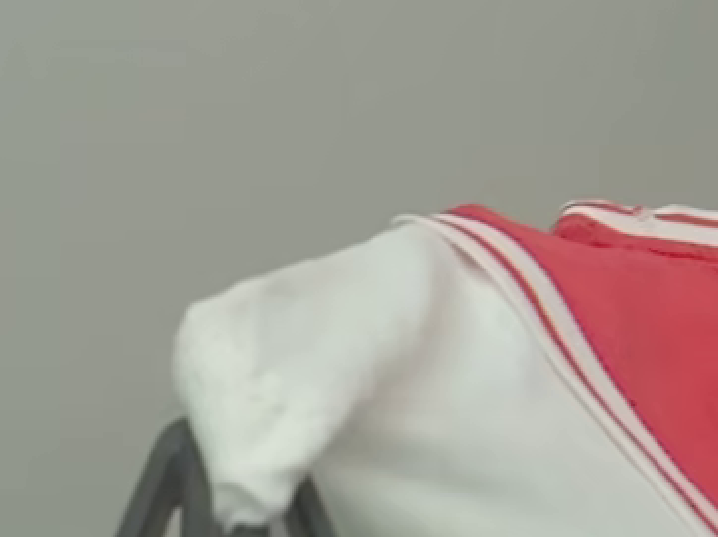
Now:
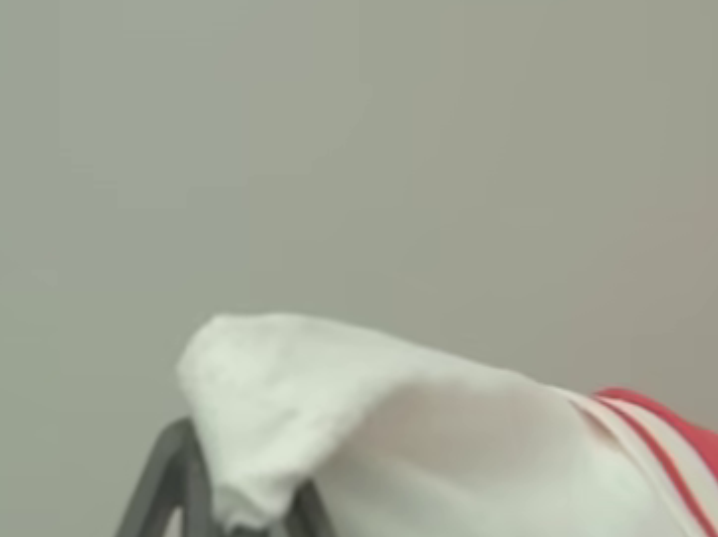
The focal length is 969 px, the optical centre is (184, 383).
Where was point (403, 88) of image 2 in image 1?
out of view
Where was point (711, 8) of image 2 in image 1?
out of view
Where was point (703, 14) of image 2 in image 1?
out of view
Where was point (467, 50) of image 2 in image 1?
out of view
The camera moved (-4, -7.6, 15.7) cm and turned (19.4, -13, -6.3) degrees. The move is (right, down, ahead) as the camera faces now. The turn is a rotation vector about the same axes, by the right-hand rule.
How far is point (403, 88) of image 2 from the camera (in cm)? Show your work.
Same point in image 1: out of view, so can't triangulate
Depth ≈ 35.6 cm
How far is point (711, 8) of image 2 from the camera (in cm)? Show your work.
Same point in image 1: out of view, so can't triangulate
Depth ≈ 36.0 cm
